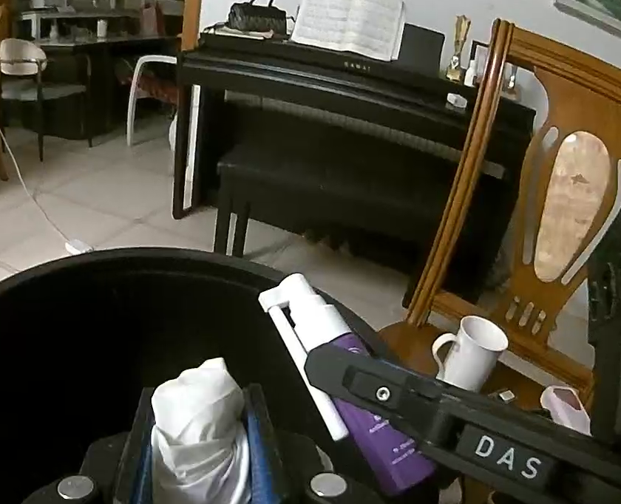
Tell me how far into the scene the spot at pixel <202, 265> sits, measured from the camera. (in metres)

0.328 meters

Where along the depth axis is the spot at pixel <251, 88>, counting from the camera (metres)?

1.721 meters

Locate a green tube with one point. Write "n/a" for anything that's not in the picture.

n/a

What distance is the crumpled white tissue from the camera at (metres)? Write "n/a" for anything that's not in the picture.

0.104 meters

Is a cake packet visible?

no

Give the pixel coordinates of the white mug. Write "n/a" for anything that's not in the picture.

<472, 351>

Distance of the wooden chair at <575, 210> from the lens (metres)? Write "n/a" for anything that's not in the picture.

0.676 meters

